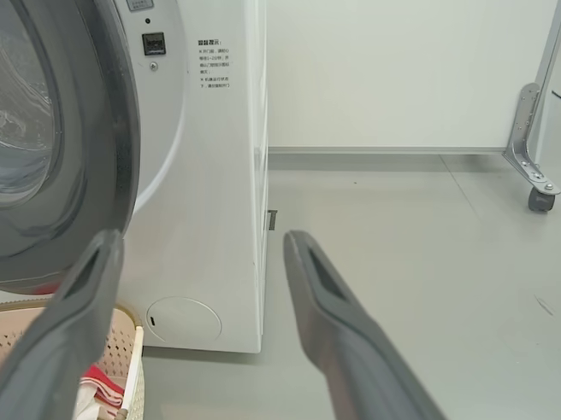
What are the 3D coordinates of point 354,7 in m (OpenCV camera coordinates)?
(0.145, -0.406, 0.881)

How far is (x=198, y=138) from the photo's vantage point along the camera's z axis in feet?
1.332

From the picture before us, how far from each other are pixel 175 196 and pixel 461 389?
450mm

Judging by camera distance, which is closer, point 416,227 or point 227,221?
point 227,221

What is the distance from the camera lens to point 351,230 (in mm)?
907

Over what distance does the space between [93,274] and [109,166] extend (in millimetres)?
229

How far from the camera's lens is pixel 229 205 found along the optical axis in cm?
45.1

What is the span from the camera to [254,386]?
576 millimetres

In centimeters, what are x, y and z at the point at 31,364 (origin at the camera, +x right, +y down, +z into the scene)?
(-3.7, 2.3, 5.7)

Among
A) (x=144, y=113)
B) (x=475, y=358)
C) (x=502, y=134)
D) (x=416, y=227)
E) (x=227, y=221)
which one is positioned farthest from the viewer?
(x=502, y=134)

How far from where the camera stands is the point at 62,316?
0.220ft

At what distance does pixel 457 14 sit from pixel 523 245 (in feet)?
1.500

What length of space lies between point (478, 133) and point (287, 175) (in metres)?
0.429

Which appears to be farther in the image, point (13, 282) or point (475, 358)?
point (475, 358)

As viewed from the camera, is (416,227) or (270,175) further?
(270,175)

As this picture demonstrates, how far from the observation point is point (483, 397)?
1.958 ft

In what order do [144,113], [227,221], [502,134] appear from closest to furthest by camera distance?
[144,113]
[227,221]
[502,134]

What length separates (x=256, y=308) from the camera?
0.541 meters

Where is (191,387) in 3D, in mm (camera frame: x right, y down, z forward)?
(-120, 243, 566)

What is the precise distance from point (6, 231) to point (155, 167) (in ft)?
0.579

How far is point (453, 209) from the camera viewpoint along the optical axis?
0.983 metres

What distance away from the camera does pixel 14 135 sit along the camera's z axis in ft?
1.433

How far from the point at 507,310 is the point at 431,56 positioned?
51.7cm
